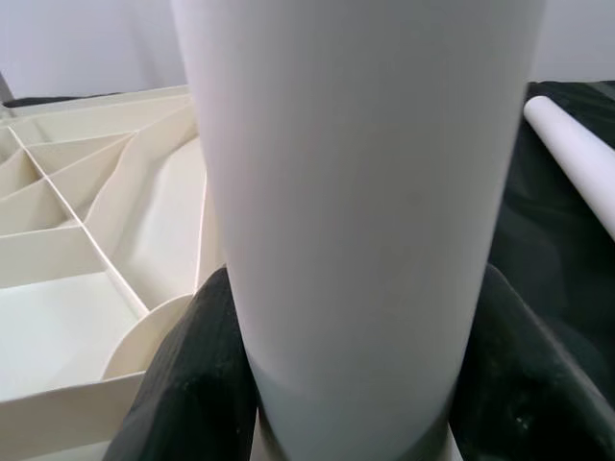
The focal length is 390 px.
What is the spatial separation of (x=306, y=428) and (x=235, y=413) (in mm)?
11

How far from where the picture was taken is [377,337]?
0.172ft

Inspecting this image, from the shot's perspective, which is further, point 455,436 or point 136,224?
point 136,224

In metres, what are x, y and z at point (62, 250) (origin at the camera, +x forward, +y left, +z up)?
(0.211, 0.132, -0.015)

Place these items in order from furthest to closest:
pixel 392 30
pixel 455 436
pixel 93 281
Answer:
pixel 93 281 → pixel 455 436 → pixel 392 30

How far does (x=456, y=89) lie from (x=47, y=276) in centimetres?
23.6

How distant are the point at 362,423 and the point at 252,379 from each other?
0.061 feet

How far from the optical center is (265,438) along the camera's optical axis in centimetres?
6.9

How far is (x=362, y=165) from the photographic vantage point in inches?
1.89

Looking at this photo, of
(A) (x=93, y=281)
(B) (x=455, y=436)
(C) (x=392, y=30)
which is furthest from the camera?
(A) (x=93, y=281)

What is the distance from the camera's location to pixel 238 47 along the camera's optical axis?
44mm

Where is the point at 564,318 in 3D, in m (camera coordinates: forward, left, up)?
(0.191, -0.128, -0.047)

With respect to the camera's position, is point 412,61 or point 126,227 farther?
point 126,227

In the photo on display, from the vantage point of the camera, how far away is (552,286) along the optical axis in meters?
0.209

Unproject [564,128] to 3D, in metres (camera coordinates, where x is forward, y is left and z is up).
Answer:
(0.301, -0.202, 0.074)

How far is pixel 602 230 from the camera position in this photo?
0.242m

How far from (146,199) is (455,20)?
262 mm

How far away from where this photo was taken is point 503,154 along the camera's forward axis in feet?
0.172

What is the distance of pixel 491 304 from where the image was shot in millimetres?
62

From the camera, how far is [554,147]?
0.297 m

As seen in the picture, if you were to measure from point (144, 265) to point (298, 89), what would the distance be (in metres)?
0.190

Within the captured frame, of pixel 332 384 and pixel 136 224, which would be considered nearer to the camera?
pixel 332 384

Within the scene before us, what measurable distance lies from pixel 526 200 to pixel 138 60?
0.520m
